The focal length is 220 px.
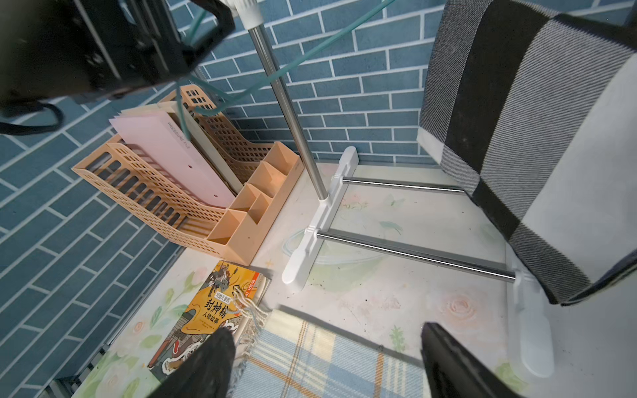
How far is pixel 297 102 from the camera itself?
2.006ft

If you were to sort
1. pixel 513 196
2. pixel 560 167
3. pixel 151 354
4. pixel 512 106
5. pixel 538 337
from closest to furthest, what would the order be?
pixel 560 167, pixel 512 106, pixel 513 196, pixel 538 337, pixel 151 354

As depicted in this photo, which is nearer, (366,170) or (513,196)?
(513,196)

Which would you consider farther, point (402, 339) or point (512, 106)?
point (402, 339)

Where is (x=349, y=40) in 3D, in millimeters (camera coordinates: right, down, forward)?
(56, -311, 451)

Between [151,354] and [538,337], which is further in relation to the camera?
[151,354]

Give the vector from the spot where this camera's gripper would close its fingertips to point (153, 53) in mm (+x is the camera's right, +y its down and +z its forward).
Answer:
(-108, -142, 48)

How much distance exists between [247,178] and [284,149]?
14.9cm

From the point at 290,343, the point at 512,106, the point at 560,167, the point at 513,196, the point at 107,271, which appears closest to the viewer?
the point at 560,167

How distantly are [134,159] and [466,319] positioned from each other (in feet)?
2.42

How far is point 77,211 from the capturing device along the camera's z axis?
0.50 meters

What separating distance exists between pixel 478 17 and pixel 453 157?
0.15 metres

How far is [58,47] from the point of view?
116 mm

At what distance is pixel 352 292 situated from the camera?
16.67 inches

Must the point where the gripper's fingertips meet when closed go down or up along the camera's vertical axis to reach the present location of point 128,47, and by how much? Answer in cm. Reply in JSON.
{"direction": "up", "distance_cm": 14.0}

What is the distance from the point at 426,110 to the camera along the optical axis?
0.35 m

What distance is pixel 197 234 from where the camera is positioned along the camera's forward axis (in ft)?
2.12

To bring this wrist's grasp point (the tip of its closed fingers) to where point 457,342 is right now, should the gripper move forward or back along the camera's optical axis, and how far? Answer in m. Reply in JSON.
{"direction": "back", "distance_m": 0.018}

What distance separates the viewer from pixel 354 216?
53.3cm

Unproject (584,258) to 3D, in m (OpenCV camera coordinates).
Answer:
(0.243, 0.045, 0.206)

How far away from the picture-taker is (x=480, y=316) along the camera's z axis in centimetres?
34.5

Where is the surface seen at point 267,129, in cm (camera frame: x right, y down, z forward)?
(-17.8, -23.4, 73.5)

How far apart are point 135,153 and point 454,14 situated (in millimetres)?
636

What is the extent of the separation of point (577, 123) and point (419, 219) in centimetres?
30.3

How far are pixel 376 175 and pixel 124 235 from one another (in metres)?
0.67

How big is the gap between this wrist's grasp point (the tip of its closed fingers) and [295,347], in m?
0.33

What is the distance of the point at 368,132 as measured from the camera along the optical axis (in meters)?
0.59
